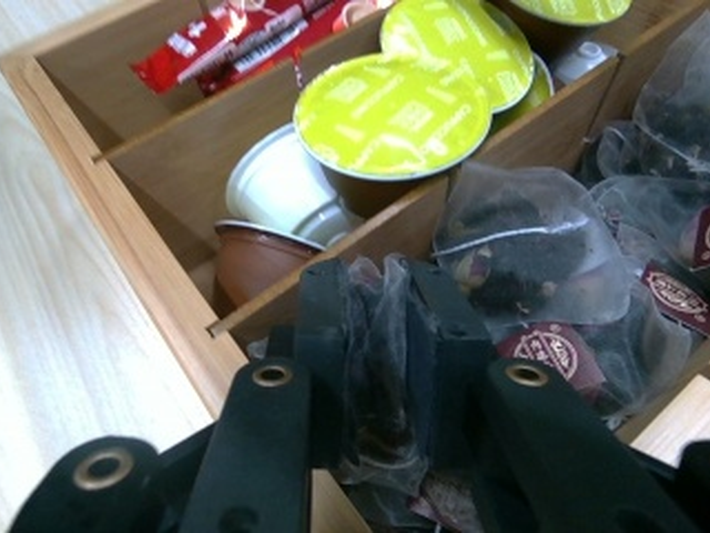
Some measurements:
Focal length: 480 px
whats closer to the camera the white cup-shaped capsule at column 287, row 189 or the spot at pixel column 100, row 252 The white cup-shaped capsule at column 287, row 189.
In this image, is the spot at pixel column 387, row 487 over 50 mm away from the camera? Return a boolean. True
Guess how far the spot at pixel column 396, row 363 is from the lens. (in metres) 0.09 m.
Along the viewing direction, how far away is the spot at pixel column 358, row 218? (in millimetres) 147 mm.
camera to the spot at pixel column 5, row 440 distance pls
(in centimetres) 17 cm.
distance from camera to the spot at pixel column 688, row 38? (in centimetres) 14 cm.
